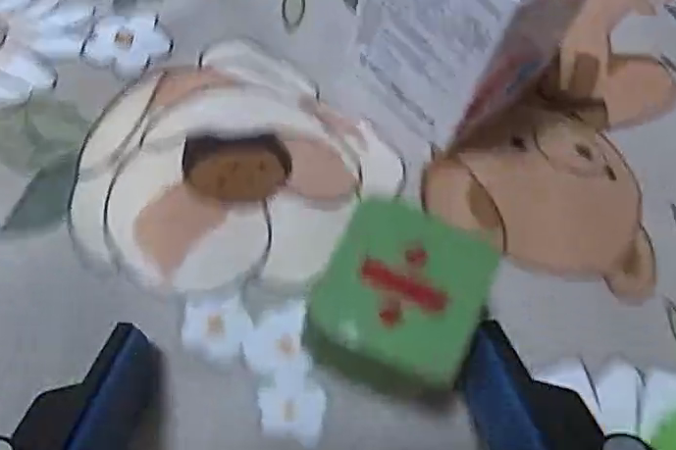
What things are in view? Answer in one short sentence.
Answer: There is a green block with a red division sign, a pale printed packet, a cloth with animals and flowers on it, and parts of a blue and black gripper.
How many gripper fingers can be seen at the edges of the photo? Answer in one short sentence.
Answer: Two gripper fingers can be seen.
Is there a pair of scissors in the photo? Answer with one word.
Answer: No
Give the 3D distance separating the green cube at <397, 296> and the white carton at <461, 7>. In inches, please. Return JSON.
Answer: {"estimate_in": 2.6}
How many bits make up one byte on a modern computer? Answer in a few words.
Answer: Eight bits
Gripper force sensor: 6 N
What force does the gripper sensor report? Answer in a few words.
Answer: 6 N
